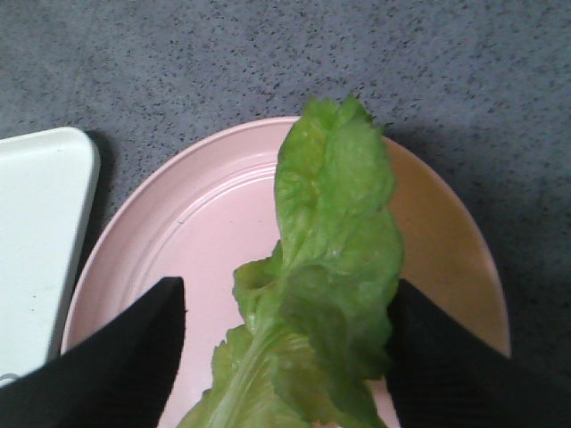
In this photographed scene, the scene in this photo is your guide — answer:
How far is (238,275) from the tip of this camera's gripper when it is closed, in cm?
3.1

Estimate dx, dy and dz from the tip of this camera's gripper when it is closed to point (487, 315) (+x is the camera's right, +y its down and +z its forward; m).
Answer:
(0.073, 0.011, 0.040)

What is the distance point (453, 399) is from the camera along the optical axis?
3.00 inches

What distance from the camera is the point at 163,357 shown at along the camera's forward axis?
99 millimetres

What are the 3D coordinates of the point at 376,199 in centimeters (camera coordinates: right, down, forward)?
(2.3, 0.0, 11.3)

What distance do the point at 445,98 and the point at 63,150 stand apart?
24.3cm

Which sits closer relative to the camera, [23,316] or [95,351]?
[95,351]

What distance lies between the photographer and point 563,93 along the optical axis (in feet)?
0.676

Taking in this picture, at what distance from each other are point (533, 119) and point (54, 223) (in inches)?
10.82

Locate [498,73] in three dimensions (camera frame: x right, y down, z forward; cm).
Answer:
(10.5, -6.3, 22.0)

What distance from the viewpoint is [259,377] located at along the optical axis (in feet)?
0.365

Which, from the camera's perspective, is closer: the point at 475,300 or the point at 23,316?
the point at 475,300

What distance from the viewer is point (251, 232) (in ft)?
0.750

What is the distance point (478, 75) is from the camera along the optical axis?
0.223 m

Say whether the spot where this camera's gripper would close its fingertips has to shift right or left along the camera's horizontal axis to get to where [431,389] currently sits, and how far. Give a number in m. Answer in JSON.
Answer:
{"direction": "right", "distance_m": 0.028}

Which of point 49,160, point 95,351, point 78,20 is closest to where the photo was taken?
point 95,351

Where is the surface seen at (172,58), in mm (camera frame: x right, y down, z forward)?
(-78, -100, 310)

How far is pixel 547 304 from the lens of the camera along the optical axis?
178mm

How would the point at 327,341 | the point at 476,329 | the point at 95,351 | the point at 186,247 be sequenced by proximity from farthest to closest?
the point at 186,247, the point at 476,329, the point at 327,341, the point at 95,351

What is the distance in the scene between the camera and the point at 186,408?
0.684ft

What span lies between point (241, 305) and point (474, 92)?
0.160 metres

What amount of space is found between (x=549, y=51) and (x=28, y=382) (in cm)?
24.6

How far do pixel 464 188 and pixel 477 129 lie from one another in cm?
3.1

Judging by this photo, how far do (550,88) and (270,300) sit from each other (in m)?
0.175

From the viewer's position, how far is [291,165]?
13.2cm

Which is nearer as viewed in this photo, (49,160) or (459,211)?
(459,211)

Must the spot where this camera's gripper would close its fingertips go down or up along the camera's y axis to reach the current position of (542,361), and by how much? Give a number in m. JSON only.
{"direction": "down", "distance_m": 0.032}
